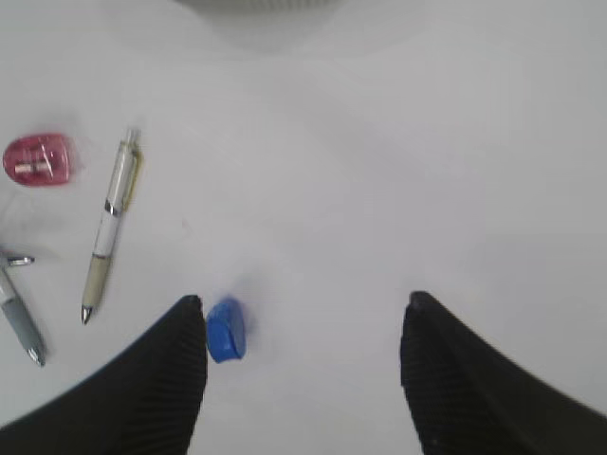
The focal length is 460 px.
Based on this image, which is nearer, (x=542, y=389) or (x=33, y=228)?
(x=542, y=389)

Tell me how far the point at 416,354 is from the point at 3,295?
0.34 m

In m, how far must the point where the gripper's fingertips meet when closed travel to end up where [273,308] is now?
0.22

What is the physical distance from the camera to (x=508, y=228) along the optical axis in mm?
321

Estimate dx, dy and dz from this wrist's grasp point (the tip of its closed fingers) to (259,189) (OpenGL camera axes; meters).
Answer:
(-0.031, 0.040, -0.207)

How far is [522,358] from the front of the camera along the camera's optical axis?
33.1cm

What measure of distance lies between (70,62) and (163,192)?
0.11 meters

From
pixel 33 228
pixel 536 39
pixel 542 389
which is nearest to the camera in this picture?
pixel 542 389

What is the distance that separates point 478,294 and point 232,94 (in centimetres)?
22.1

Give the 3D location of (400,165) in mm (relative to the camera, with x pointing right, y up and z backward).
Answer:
(66, 30, -321)

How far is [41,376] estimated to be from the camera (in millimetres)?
355

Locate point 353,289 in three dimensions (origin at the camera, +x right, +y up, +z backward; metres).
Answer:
(0.034, -0.057, -0.332)

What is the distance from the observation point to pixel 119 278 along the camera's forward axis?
0.34m

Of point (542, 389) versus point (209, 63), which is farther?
point (209, 63)

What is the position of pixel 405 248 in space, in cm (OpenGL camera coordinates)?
(7.0, -2.8, -32.7)

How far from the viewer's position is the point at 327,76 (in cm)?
31.7

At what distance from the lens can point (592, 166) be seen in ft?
1.03

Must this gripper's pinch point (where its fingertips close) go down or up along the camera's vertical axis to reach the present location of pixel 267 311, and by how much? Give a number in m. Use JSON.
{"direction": "down", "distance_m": 0.049}

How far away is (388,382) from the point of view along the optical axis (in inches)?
13.33

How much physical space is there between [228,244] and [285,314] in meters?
0.07

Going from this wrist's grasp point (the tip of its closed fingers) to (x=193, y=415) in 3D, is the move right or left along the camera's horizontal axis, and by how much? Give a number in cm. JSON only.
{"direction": "left", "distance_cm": 2.5}

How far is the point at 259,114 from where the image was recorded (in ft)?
1.06

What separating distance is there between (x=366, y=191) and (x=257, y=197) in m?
0.08

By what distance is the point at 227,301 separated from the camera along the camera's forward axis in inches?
13.14

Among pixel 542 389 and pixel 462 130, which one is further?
pixel 462 130

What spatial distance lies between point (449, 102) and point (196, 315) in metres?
0.26

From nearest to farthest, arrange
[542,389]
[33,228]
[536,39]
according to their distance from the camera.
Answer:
[542,389] < [536,39] < [33,228]
